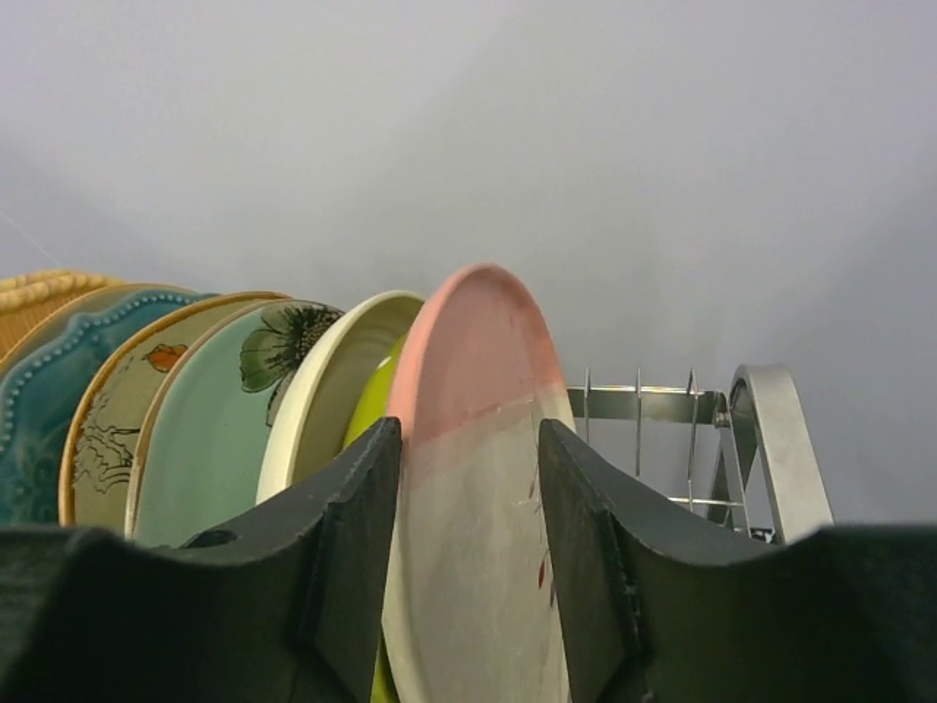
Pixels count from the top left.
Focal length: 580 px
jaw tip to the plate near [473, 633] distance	8 centimeters
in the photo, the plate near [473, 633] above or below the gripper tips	below
